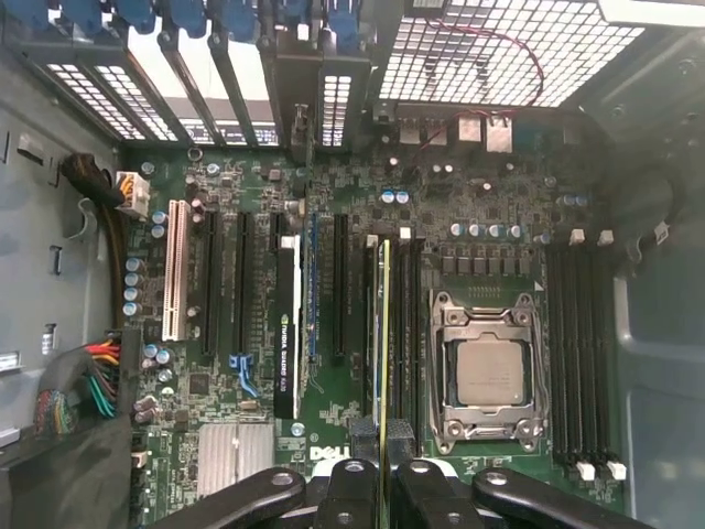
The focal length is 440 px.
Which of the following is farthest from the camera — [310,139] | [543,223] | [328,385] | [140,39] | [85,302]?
[543,223]

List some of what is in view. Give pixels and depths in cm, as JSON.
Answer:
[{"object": "CPU socket", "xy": [488, 373], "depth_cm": 27.7}]

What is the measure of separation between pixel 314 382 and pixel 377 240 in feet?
0.320

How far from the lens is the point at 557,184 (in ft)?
0.991

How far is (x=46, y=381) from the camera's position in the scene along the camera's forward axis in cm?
20.1

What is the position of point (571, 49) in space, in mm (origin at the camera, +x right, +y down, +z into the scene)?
(106, -107, 207)

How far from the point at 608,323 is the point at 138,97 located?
317 millimetres

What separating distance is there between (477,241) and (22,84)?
25.8cm

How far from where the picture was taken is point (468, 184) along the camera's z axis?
0.972ft

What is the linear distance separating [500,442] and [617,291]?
13.0cm

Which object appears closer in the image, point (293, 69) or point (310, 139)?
point (293, 69)

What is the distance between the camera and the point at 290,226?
0.757 ft

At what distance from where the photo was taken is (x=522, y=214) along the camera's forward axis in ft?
0.975

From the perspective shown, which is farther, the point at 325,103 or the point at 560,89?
the point at 560,89

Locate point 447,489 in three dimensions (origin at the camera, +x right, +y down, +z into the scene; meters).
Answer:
(0.023, 0.052, 0.102)

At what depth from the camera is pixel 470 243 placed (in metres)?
0.292

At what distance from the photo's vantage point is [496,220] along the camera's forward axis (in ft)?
0.969

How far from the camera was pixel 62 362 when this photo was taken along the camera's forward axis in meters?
0.207
